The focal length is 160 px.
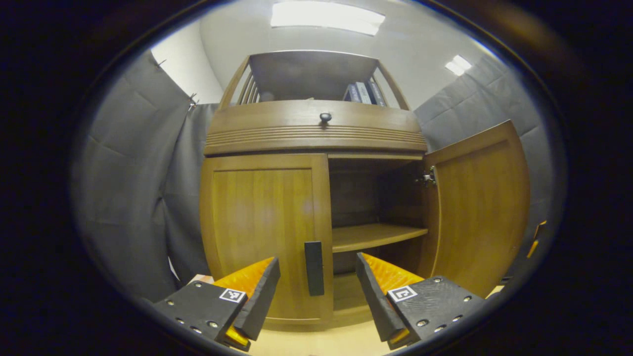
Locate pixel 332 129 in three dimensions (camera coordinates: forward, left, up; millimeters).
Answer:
(364, -40, 137)

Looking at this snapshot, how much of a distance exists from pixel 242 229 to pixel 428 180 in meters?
0.480

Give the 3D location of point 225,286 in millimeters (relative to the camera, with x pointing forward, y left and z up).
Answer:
(82, 72, -96)

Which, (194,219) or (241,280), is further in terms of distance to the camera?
(194,219)

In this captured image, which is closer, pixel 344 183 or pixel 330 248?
pixel 330 248

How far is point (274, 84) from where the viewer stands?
73.7 cm

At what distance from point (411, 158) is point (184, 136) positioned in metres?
1.401

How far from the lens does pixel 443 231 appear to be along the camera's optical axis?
277 mm

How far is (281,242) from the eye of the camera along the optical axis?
0.294 metres

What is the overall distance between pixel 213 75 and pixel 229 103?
2285 millimetres

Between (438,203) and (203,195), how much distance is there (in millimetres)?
564

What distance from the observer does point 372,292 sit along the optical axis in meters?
0.084

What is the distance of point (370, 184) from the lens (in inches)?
28.66

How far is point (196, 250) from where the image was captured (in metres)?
0.699

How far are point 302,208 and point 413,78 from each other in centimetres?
213.0

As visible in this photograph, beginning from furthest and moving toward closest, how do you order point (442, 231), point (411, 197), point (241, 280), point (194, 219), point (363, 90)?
point (194, 219) → point (363, 90) → point (411, 197) → point (442, 231) → point (241, 280)

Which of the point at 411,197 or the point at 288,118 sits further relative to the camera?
the point at 411,197

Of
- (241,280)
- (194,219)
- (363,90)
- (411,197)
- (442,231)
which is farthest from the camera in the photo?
(194,219)

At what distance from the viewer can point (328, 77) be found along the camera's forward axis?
2.274ft

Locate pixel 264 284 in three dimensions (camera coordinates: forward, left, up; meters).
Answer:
(0.101, 0.043, -0.100)

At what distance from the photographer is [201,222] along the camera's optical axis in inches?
10.73

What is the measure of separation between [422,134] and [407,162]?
0.117 metres

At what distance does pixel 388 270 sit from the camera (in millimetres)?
108
